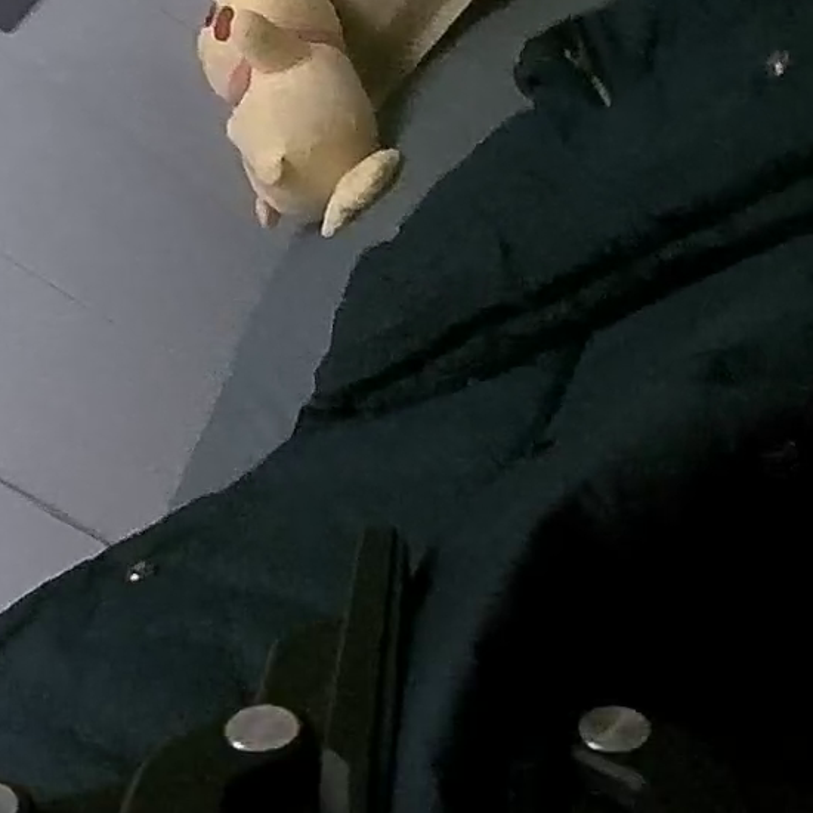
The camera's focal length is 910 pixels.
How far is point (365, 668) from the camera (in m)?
0.094
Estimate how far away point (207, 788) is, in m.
0.074
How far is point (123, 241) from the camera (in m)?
1.852
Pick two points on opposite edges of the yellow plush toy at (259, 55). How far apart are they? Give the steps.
Real span ≈ 16.0 cm
Endpoints: (206, 74), (340, 29)
Apparent span = sqrt((340 - 206)^2 + (74 - 29)^2) = 141 px
